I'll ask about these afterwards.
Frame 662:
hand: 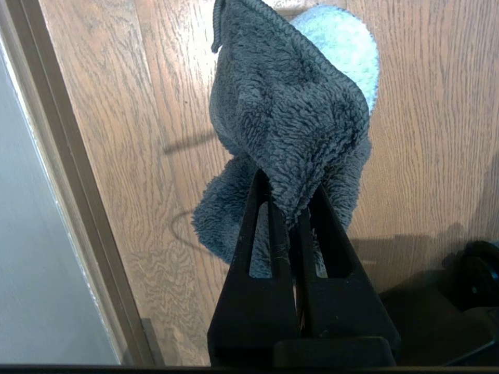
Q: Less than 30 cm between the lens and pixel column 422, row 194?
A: No.
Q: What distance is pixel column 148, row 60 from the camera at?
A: Around 45.6 cm.
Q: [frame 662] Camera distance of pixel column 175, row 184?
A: Around 52.6 cm.
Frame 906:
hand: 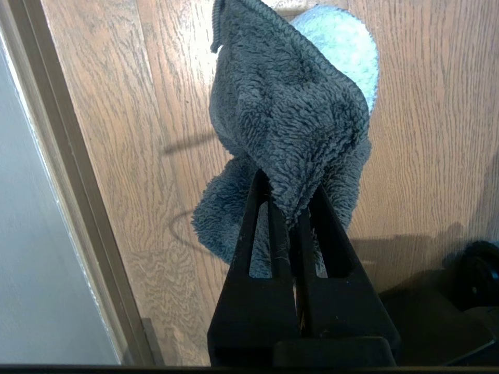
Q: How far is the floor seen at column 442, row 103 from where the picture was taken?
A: Around 46.2 cm.
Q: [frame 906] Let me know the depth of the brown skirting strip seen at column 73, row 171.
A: Around 47.7 cm.
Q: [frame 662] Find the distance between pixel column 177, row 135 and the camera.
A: Around 49.5 cm.
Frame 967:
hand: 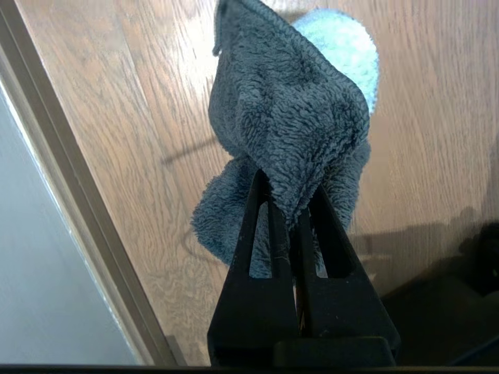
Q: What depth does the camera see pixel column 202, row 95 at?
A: Around 47.2 cm.
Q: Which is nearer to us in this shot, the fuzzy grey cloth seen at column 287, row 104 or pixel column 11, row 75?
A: The fuzzy grey cloth seen at column 287, row 104.
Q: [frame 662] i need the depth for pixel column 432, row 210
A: Around 52.8 cm.
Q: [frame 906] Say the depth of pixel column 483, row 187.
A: Around 50.8 cm.
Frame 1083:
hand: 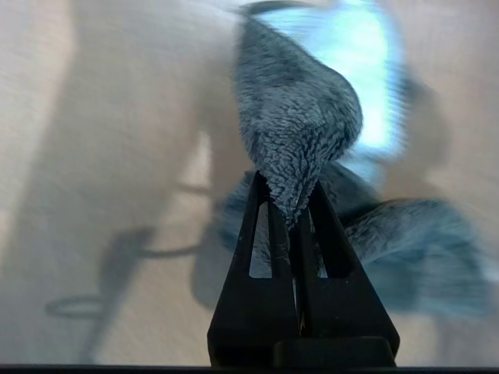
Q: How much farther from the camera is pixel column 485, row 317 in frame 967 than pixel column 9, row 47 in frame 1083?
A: 18.4 cm.
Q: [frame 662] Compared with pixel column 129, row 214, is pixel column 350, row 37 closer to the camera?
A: Yes.
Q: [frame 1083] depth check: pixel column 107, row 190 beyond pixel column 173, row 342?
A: No.
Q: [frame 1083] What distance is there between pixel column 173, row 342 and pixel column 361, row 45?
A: Around 24.6 cm.
